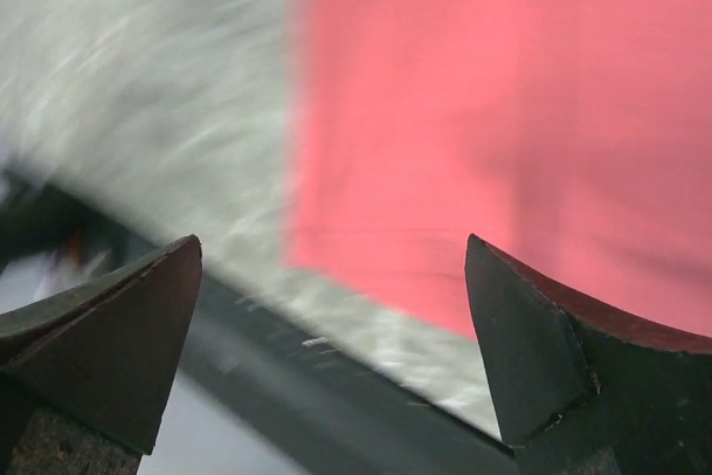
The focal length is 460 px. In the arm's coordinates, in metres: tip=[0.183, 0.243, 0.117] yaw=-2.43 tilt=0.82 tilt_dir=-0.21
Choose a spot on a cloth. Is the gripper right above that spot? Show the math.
Cloth: at (505, 77)
Spot straight below the gripper: (452, 184)
Gap right in the picture: about 0.023 m
Gap up in the picture: about 0.053 m
Picture right, in the arm's axes = (cos(yaw), sin(yaw)) = (cos(-2.43), sin(-2.43)) = (-0.757, -0.653)
Picture up, in the arm's axes = (-sin(yaw), cos(yaw)) = (0.653, -0.757)
Move = gap right * picture right + gap up * picture up = 0.023 * (-0.757, -0.653) + 0.053 * (0.653, -0.757) = (0.017, -0.055) m
Target = tip + move = (0.183, 0.243) + (0.017, -0.055) = (0.200, 0.188) m
Distance to move = sqrt(0.017^2 + (-0.055)^2) = 0.058 m
Lined up (within 0.02 m)? 0.058 >= 0.02, so no
